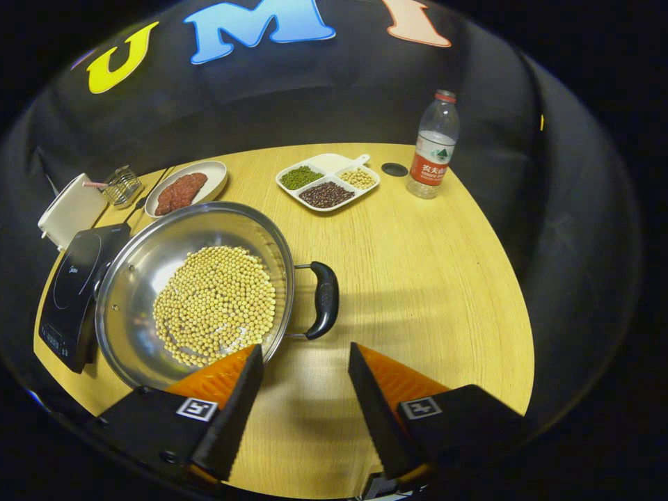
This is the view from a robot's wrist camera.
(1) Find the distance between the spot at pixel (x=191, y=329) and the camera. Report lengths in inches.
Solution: 8.6 in
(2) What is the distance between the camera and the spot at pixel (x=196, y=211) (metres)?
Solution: 0.260 m
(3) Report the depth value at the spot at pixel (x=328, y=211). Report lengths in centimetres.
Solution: 35.0 cm
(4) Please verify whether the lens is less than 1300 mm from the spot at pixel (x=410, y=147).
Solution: yes
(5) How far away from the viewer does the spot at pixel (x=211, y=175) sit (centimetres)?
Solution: 44.3 cm
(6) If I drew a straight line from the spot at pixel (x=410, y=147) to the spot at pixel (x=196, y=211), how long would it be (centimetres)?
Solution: 53.6 cm
